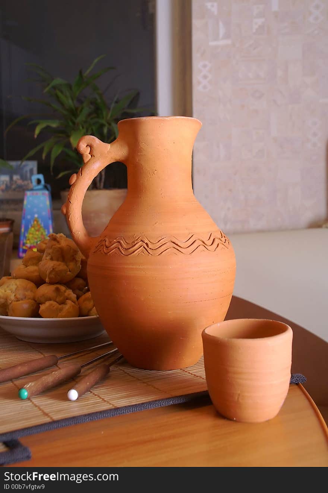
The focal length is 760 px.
Query: How much jaw opening does the metal skewer rod near (56, 377) require? In cm, please.
Result: 1.2 centimetres.
Query: Can the hand, opened 8 centimetres, get around the fried dough ball near (59, 260)? Return a boolean.
Result: True
Query: narrower than 5 centimetres, the clay cup? Return a boolean.
Result: False
Query: Farther one, the fried dough ball near (59, 260) or the clay cup?
Result: The fried dough ball.
